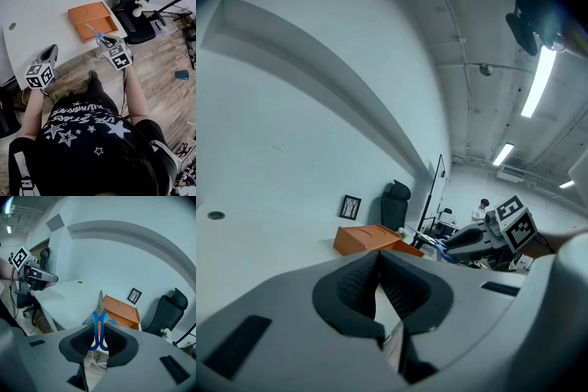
(1) How far does the camera sit from the pale grey wall at pixel (285, 115), in m? Number only.
Solution: 0.32
(2) Please verify whether the lens is less than 3 m from point (458, 194). (yes/no)
Solution: No
(3) Please compute the straight-line distance between point (420, 212) and the pale grey wall at pixel (285, 115). Measure in m. Number only.
Solution: 2.58
(4) From this vantage point, how far off is point (432, 119), in m? Number only.
Solution: 1.48
